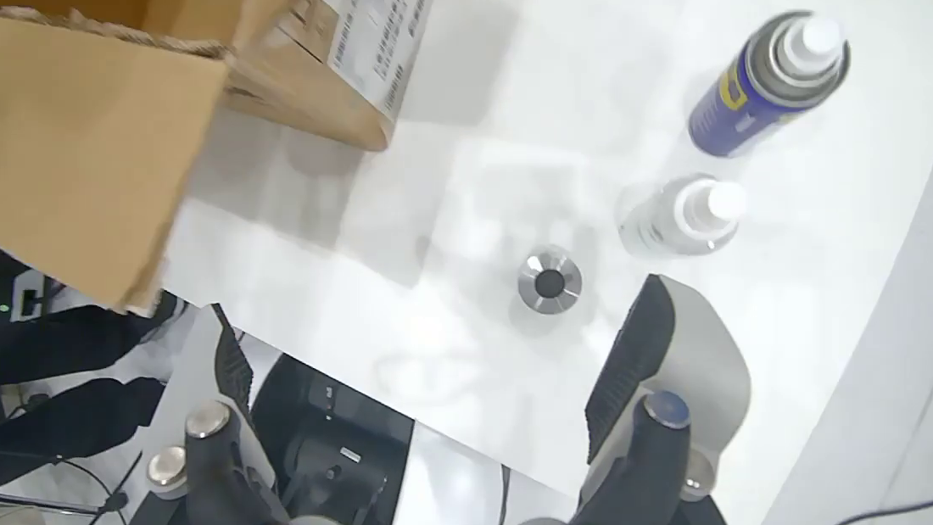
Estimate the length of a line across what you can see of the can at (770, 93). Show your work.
True span ≈ 3.9 cm
Opposite edges: (735, 57), (795, 118)
Span in the image = √((795 - 735)² + (118 - 57)²) = 86 px
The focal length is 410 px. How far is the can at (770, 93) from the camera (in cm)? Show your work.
Depth = focal length × true span / span in the image = 410 × 3.9 / 86 = 18.6 cm
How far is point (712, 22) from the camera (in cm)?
26.3
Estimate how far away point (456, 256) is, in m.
0.316
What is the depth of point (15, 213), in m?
0.189
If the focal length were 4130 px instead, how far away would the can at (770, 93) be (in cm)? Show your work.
Depth = focal length × true span / span in the image = 4130 × 3.9 / 86 = 187.3 cm
